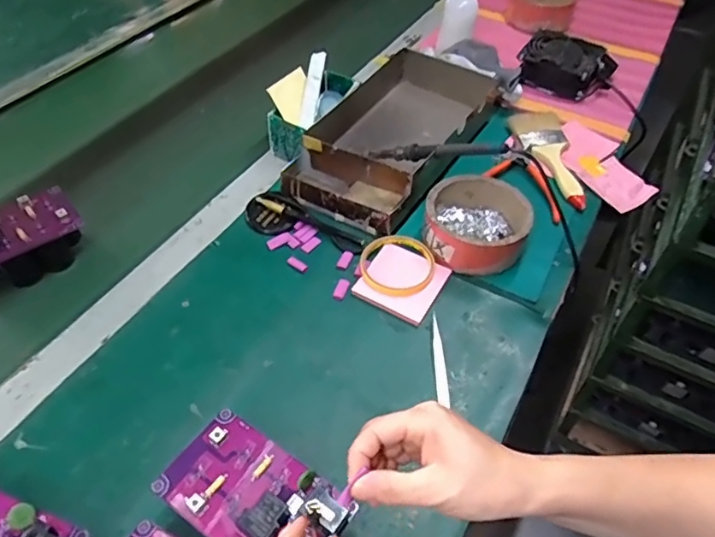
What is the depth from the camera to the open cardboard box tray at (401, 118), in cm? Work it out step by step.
Edges: (450, 63), (322, 213)
Actual size across the view ≈ 27.3 cm
Apparent size = √((450 - 322)² + (213 - 63)²) = 197 px
Focal length ≈ 560 px
Depth = focal length · actual size / apparent size = 560 · 27.3 / 197 = 77.6 cm
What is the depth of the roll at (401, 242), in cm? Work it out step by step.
Edges: (359, 264), (435, 264)
Actual size across the view ≈ 8.8 cm
Apparent size = 435 - 359 = 76 px
Depth = focal length · actual size / apparent size = 560 · 8.8 / 76 = 64.8 cm
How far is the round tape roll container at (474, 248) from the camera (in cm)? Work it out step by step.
Edges: (424, 225), (533, 225)
Actual size across the view ≈ 13.0 cm
Apparent size = 533 - 424 = 109 px
Depth = focal length · actual size / apparent size = 560 · 13.0 / 109 = 66.8 cm
